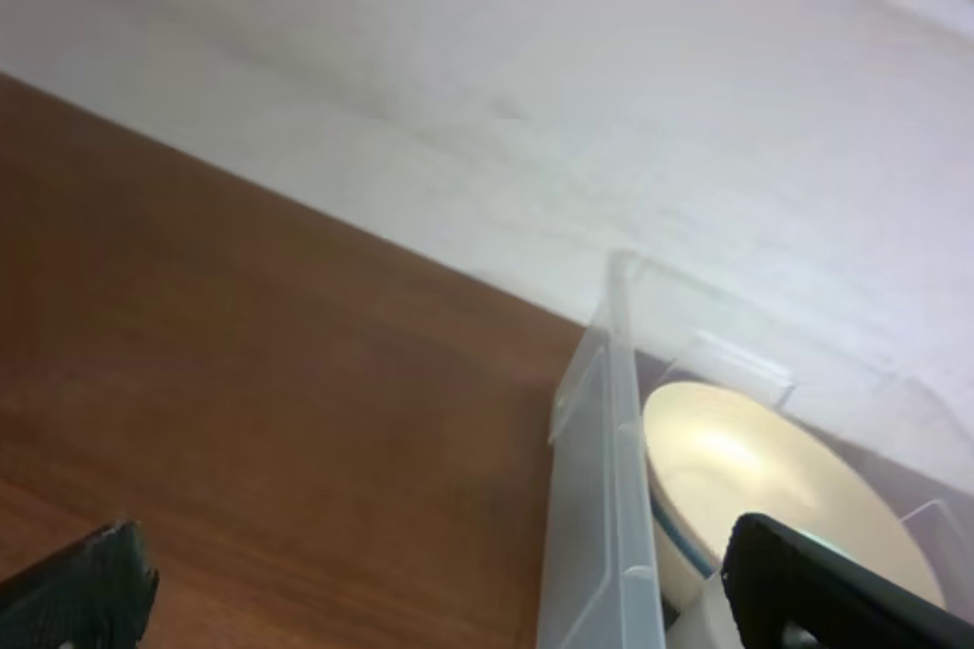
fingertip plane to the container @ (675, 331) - 37 centimetres
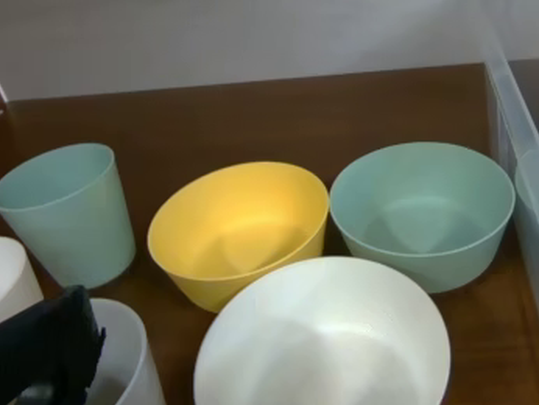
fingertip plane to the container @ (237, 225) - 25 centimetres
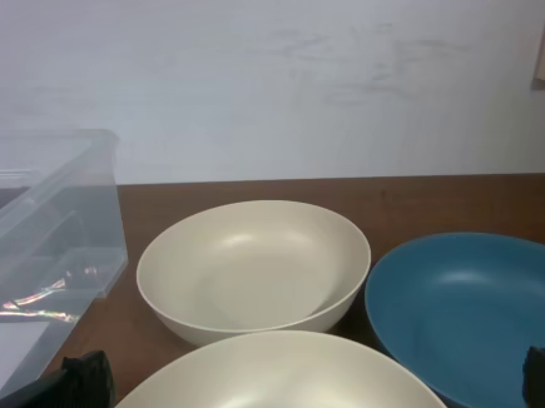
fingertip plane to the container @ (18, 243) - 18 centimetres
